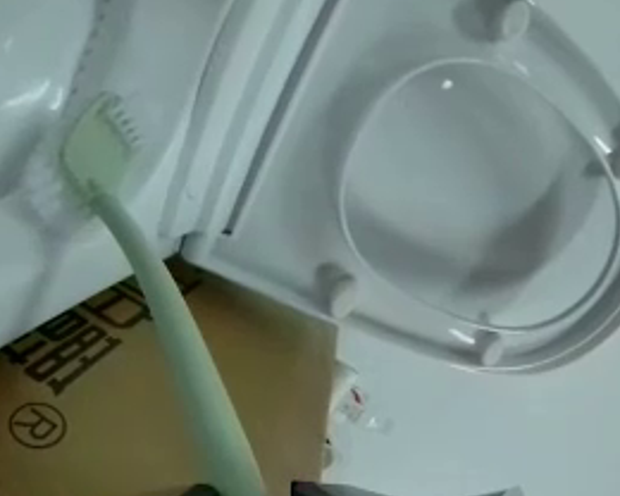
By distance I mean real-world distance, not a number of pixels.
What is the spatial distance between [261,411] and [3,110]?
1.170ft

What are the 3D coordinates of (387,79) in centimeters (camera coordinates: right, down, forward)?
(7.1, -15.3, 32.0)

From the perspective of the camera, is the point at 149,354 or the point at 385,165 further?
the point at 385,165

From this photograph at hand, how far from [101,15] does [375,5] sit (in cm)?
24.1

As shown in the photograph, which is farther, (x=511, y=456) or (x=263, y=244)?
(x=511, y=456)

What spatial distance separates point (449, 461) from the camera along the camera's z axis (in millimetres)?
711

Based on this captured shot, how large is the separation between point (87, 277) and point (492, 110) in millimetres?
426

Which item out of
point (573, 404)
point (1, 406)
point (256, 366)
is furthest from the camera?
point (573, 404)

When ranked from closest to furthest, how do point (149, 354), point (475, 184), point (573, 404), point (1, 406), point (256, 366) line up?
point (1, 406)
point (149, 354)
point (256, 366)
point (475, 184)
point (573, 404)

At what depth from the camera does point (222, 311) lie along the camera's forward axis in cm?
39.6

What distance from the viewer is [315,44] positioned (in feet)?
1.07

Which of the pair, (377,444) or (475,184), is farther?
(377,444)

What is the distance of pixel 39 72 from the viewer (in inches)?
10.24

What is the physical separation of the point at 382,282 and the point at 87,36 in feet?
1.24

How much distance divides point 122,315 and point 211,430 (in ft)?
0.78

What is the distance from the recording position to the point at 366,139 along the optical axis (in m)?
0.39

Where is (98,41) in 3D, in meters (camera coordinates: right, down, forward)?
(-0.176, -0.188, 0.269)

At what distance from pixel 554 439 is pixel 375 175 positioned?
0.76 m

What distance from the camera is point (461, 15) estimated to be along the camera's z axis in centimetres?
30.7

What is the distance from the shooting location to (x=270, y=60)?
0.30 metres

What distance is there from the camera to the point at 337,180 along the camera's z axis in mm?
349

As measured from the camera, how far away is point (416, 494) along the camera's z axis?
0.74 metres

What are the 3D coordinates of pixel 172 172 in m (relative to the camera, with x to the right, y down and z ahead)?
(-0.116, -0.067, 0.296)
